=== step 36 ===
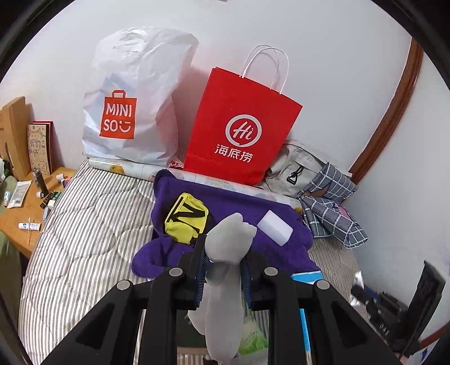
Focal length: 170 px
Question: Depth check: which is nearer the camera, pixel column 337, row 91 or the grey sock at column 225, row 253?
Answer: grey sock at column 225, row 253

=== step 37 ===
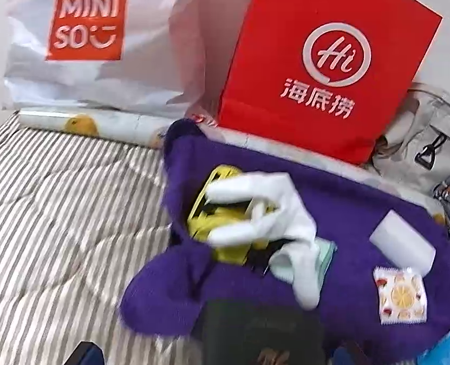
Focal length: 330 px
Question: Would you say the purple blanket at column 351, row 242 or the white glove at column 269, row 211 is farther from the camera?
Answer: purple blanket

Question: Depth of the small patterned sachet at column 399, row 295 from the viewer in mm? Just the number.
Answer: 297

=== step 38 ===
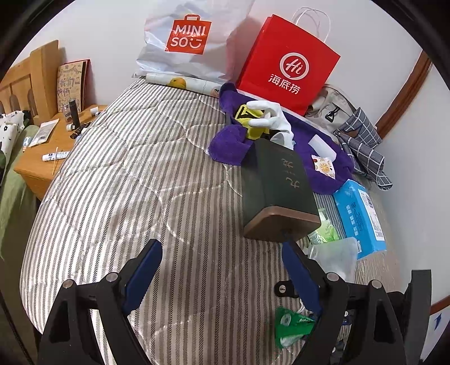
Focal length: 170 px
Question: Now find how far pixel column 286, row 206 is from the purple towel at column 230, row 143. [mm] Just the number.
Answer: 126

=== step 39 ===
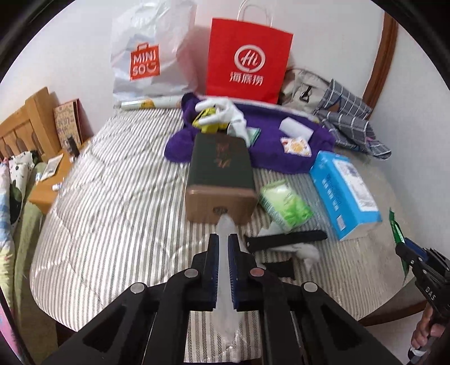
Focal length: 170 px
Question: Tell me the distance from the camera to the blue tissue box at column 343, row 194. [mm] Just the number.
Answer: 221

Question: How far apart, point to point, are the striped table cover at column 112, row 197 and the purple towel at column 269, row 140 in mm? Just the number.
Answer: 329

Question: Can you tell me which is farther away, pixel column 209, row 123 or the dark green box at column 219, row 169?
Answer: pixel column 209, row 123

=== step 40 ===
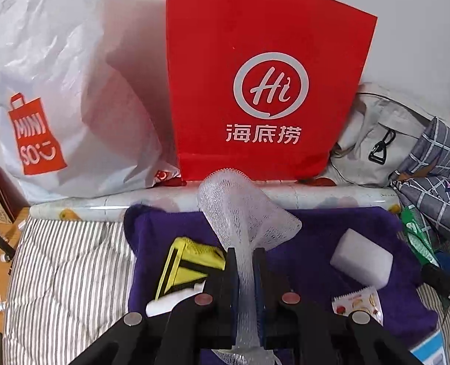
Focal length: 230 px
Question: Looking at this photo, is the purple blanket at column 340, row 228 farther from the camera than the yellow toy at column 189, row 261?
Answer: yes

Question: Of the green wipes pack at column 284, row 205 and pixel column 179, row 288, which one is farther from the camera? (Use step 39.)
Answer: green wipes pack at column 284, row 205

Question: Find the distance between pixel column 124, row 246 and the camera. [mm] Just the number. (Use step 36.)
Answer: 263

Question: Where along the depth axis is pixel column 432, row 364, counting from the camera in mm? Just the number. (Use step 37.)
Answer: 232

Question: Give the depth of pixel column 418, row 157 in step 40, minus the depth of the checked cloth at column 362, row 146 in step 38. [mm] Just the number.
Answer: -109

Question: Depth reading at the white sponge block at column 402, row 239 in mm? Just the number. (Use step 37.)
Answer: 341

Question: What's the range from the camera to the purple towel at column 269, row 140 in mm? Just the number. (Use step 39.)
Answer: 360

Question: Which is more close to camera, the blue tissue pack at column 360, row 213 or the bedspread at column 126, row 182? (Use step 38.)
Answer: bedspread

